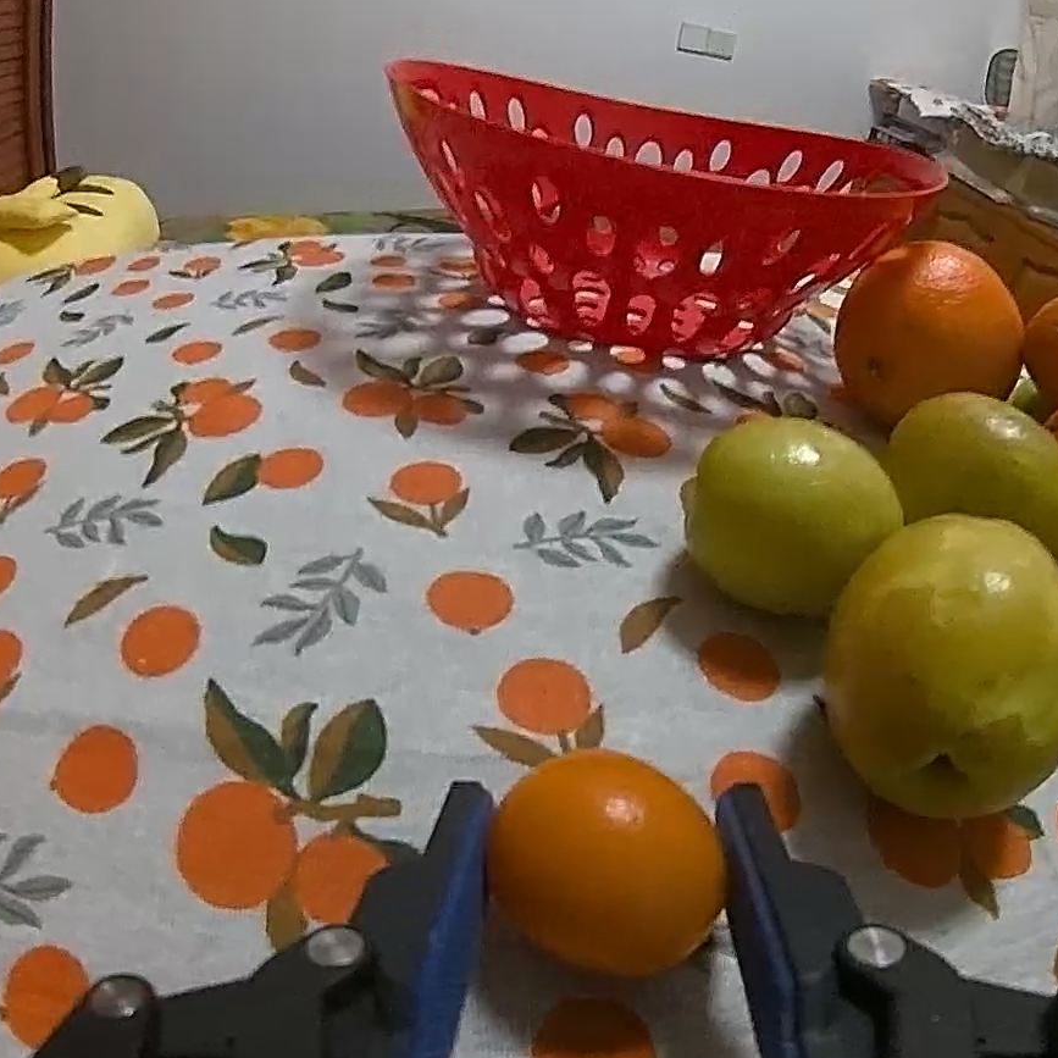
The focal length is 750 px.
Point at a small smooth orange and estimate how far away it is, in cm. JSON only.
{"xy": [608, 863], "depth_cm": 10.1}
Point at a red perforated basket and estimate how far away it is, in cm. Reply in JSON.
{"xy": [654, 216], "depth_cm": 21.9}
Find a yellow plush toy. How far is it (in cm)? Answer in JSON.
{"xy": [44, 222], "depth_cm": 60.7}
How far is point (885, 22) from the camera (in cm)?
170.8
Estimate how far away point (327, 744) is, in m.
0.145
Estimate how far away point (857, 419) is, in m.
0.297
